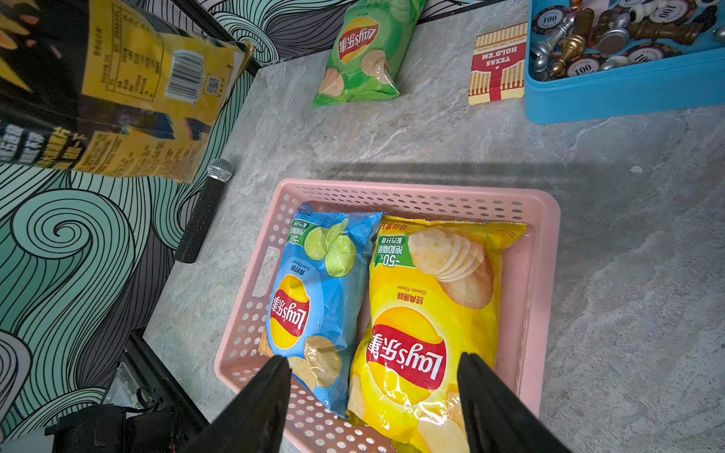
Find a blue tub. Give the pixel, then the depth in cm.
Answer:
(627, 94), 23.3 cm

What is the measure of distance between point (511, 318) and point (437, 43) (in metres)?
0.384

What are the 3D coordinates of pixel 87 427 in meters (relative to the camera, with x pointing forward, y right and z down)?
(0.357, -0.396, 0.267)

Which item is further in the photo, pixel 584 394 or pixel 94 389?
pixel 94 389

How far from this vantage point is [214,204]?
22.75 inches

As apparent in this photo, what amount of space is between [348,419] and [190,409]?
35.3 centimetres

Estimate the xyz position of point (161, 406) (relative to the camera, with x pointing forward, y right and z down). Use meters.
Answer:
(0.458, -0.376, 0.308)

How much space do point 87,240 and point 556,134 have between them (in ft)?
2.728

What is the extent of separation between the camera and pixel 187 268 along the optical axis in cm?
57.3

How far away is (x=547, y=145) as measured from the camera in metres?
0.281

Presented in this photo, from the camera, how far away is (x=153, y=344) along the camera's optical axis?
1.814 ft

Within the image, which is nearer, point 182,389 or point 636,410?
point 636,410

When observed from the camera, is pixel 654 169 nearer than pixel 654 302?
No

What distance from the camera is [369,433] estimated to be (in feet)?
0.804

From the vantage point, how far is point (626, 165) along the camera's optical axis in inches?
9.55

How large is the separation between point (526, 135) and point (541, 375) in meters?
0.236

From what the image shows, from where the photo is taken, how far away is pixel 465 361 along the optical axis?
0.300ft

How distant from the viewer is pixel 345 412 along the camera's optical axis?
0.262 meters
